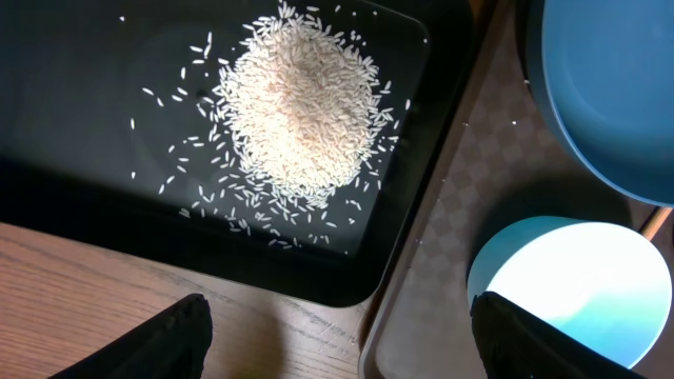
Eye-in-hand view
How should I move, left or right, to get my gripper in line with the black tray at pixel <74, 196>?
left

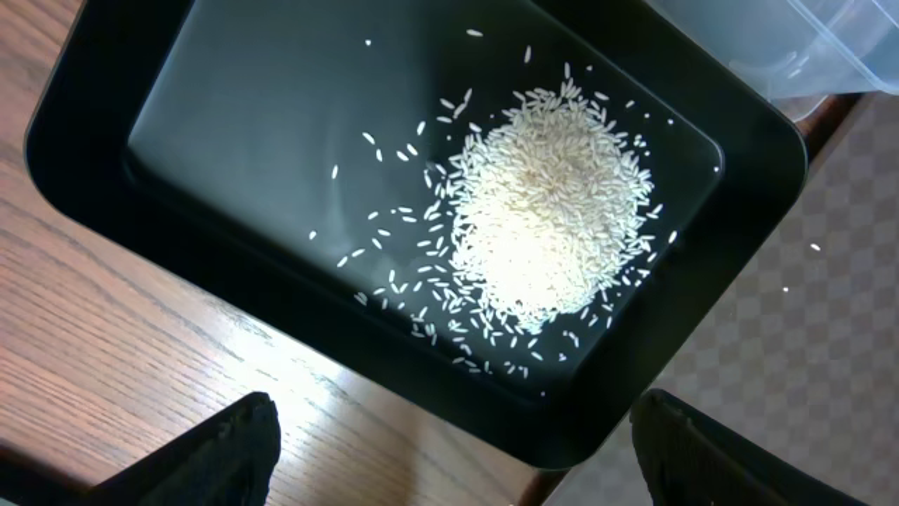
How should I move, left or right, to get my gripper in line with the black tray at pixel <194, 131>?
left

